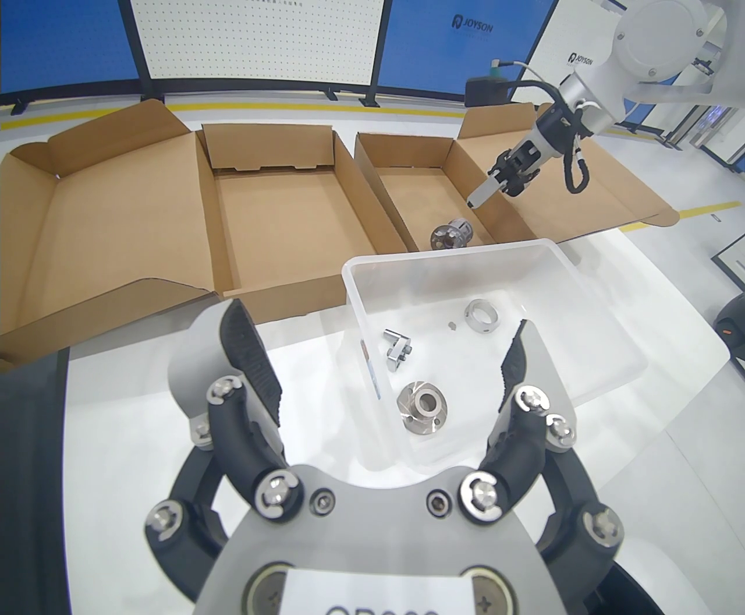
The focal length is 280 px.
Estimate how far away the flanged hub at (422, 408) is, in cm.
29.6
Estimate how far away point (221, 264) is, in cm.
32.2
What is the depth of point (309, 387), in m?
0.305
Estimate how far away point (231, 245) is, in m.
0.384
